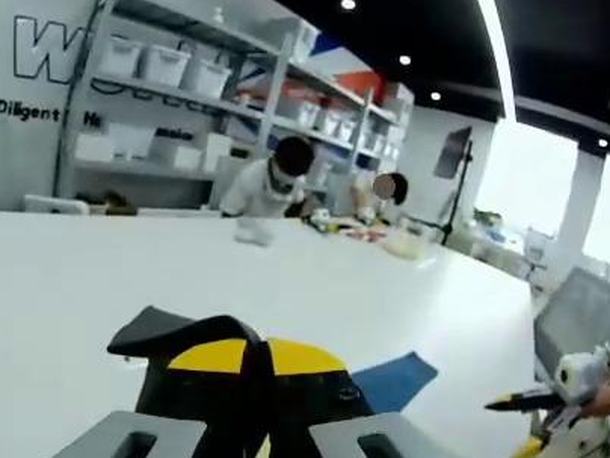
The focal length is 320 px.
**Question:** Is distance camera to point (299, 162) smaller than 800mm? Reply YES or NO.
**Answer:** NO.

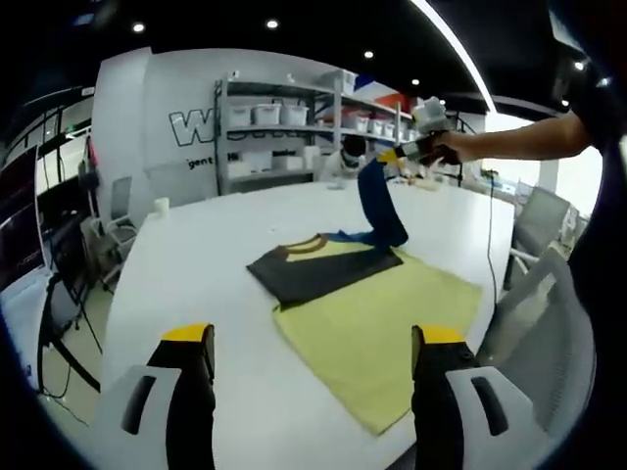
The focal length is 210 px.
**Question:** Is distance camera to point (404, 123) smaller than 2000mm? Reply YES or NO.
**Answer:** NO.

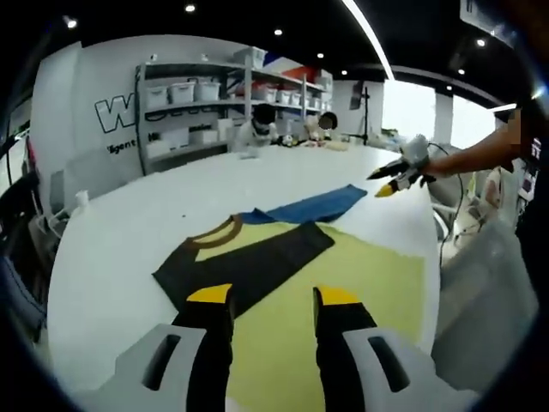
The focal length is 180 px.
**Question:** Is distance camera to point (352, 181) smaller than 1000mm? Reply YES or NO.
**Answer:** YES.

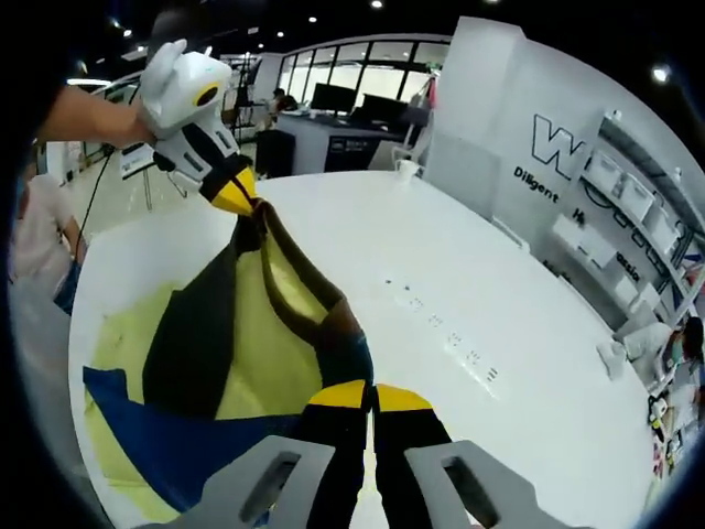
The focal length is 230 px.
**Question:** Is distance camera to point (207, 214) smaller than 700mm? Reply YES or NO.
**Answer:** YES.

